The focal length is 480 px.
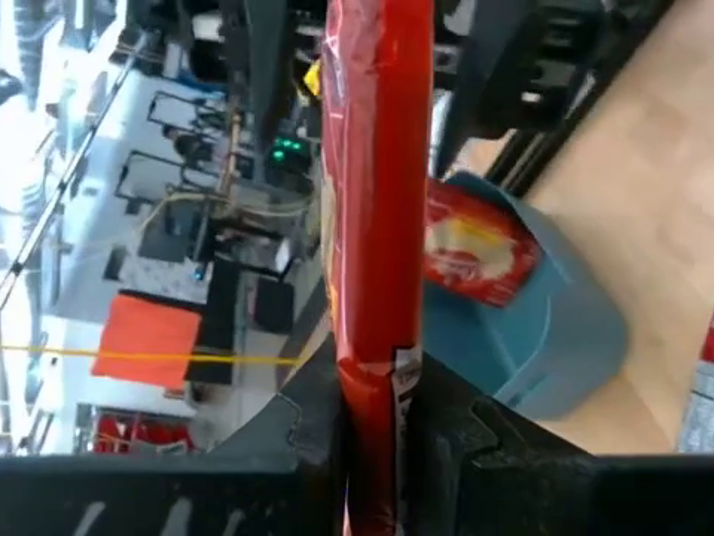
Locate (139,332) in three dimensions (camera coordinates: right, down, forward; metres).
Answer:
(-2.056, 0.610, 4.408)

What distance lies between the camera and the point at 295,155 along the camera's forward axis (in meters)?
5.110

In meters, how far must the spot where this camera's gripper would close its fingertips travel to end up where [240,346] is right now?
4.779

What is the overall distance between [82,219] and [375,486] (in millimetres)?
5091

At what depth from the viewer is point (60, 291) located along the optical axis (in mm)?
4337

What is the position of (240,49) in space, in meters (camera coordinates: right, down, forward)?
(-0.053, -0.098, 0.213)

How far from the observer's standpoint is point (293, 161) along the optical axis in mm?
5100

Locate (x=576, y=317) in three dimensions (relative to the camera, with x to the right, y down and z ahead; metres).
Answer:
(0.186, 0.043, 0.420)

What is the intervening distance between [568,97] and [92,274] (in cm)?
494.4

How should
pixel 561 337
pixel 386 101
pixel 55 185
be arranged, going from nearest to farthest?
1. pixel 386 101
2. pixel 561 337
3. pixel 55 185

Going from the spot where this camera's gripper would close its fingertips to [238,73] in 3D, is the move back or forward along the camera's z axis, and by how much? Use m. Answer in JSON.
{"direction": "forward", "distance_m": 0.114}

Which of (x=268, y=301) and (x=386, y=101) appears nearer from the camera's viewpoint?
(x=386, y=101)

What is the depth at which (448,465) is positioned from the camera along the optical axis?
0.065 m

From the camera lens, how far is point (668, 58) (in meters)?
0.491

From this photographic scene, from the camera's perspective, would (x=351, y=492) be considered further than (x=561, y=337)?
No

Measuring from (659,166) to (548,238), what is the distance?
11.9 cm

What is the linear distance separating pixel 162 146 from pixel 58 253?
1.422 meters

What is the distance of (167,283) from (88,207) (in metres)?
1.030

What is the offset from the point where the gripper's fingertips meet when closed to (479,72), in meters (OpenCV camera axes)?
(0.043, -0.095, 0.078)

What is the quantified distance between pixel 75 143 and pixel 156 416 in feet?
9.405

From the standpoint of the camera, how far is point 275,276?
477.0 cm

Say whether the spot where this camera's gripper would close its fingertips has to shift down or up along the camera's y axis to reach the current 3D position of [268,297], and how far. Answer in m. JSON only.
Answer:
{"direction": "down", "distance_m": 0.252}

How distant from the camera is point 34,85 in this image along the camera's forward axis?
4143 millimetres

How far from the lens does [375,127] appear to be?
2.69 inches

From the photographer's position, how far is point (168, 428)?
16.467 ft

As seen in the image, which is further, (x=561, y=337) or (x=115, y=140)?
(x=115, y=140)

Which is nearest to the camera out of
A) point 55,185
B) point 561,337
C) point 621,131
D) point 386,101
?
point 386,101
